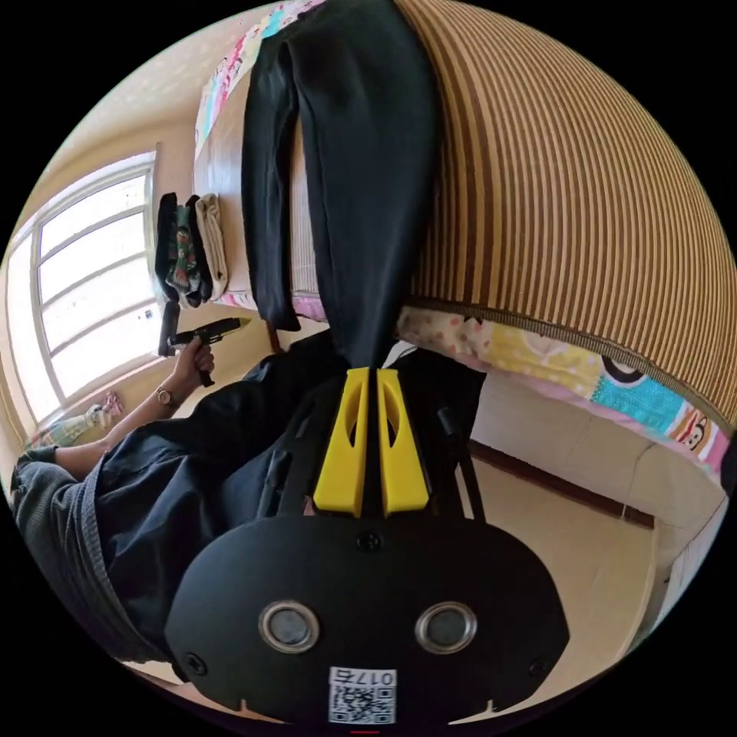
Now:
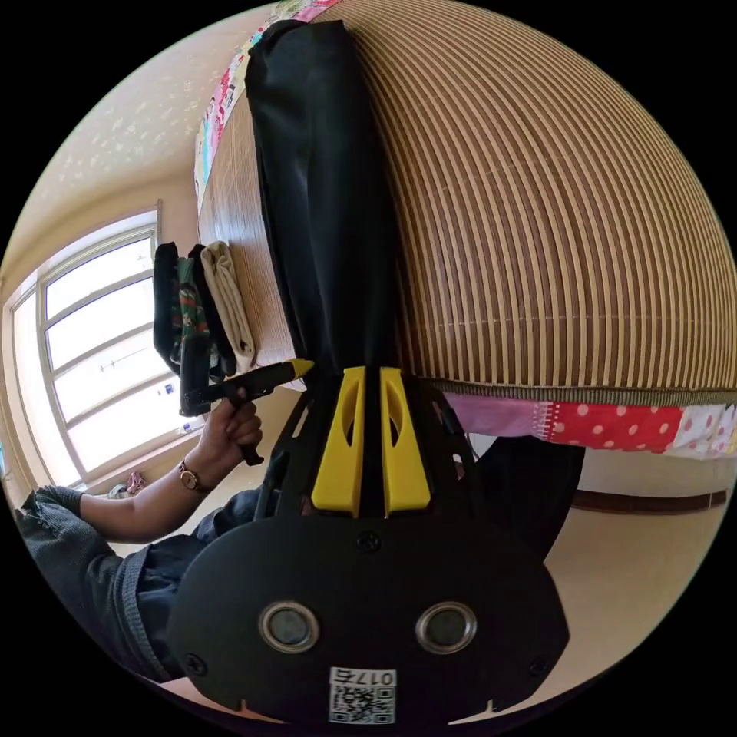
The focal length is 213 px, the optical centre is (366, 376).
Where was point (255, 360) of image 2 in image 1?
[227, 286]
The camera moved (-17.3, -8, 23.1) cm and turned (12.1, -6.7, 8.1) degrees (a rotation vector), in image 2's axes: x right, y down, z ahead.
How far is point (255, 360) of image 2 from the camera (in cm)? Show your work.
Match in image 1: (227, 286)
Lens distortion: too large to triangulate
Depth ≈ 67.2 cm
